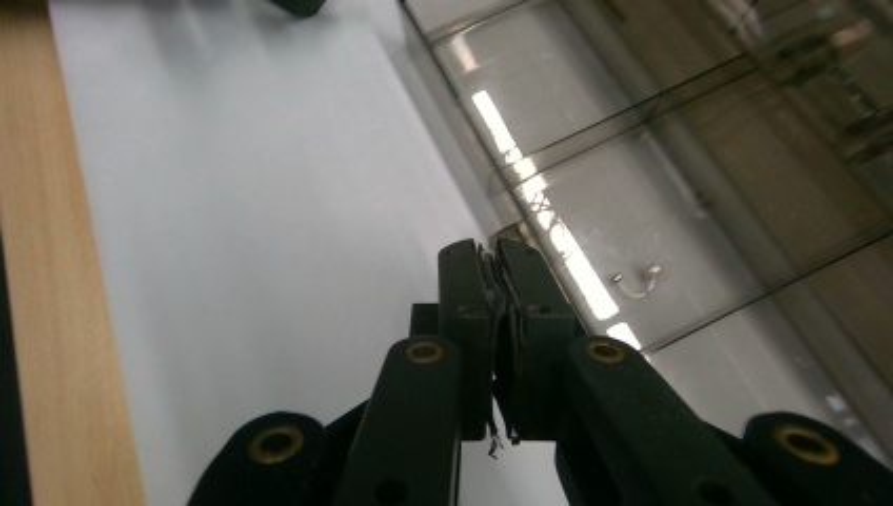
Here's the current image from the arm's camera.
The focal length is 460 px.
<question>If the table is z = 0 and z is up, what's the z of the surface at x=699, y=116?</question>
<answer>~0.000 metres.</answer>
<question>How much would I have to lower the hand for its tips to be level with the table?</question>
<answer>~0.045 metres.</answer>
